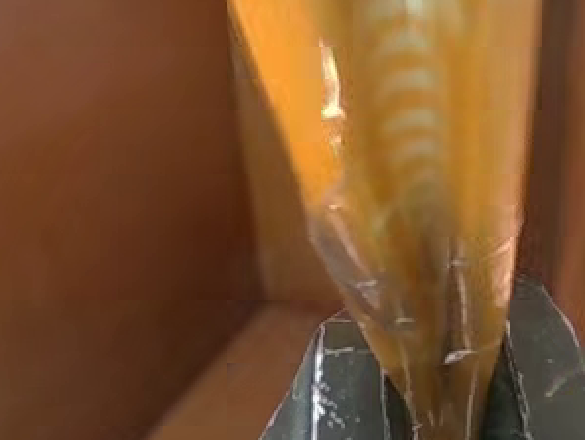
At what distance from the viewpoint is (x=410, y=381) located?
6.9 centimetres

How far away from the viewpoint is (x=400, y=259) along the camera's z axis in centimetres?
6.4

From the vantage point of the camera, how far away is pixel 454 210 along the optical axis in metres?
0.062

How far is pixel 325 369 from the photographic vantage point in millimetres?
71

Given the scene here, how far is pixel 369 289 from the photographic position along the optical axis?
6.5 cm

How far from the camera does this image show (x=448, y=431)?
71 mm

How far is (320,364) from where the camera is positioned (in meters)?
0.072
